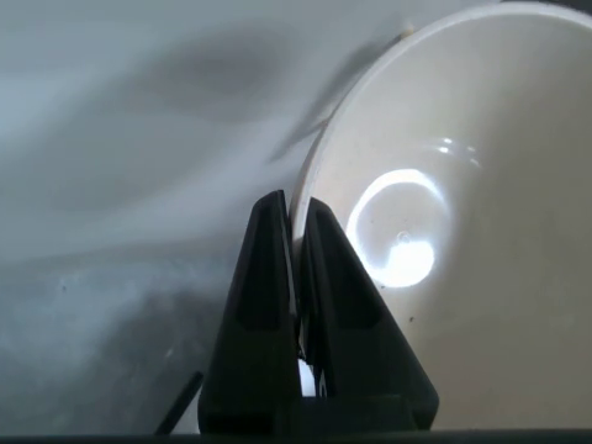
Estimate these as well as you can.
> Looking at this photo, what's the depth of the spot at pixel (170, 323)? I need it in cm.
~76.9 cm.
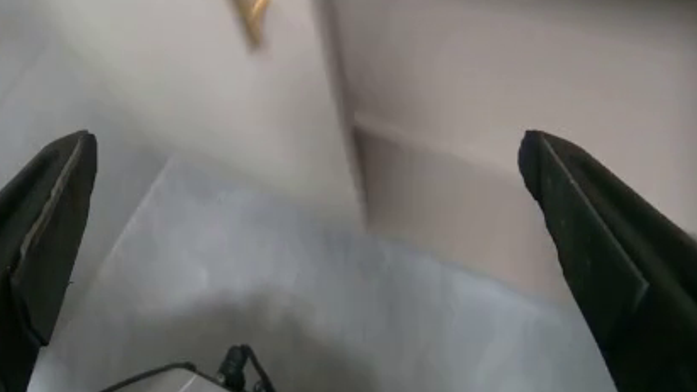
> Looking at this photo, what's the depth of the spot at pixel (105, 386)? I need it in cm.
~89.8 cm.
